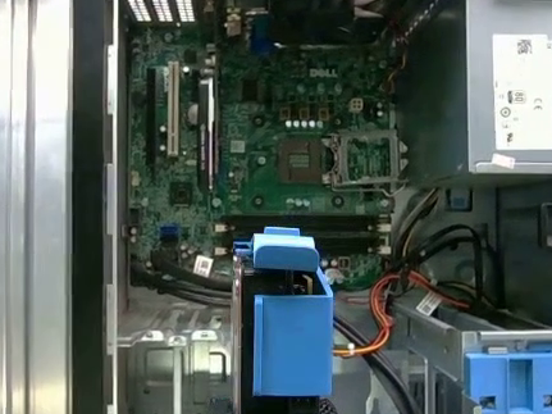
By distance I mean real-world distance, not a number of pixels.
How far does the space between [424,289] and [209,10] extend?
12.02 inches

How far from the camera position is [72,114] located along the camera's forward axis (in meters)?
0.308

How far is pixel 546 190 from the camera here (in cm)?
41.9

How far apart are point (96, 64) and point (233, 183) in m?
0.187

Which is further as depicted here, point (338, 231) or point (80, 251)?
point (338, 231)

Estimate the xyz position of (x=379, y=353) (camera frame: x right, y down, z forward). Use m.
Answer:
(0.080, 0.113, 0.395)

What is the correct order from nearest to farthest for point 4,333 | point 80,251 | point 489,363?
point 80,251 → point 489,363 → point 4,333

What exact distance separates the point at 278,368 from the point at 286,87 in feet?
1.257

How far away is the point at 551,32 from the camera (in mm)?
354

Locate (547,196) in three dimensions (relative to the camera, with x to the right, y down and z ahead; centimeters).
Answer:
(21.7, -0.8, 41.8)

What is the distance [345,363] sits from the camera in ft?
1.612

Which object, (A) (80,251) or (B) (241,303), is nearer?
(B) (241,303)

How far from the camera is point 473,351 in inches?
13.32

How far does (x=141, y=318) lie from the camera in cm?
41.0

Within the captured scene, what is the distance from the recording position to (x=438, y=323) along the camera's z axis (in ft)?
1.191

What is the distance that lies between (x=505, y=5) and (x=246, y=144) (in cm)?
23.2

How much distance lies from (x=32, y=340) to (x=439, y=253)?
40.0 cm

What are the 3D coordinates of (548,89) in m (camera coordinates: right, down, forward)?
(0.183, -0.079, 0.352)

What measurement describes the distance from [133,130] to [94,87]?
0.508ft

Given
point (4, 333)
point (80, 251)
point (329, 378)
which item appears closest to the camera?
point (329, 378)

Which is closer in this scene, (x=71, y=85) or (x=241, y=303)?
(x=241, y=303)

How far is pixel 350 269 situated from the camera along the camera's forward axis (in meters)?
0.476

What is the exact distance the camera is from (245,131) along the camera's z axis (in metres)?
0.473
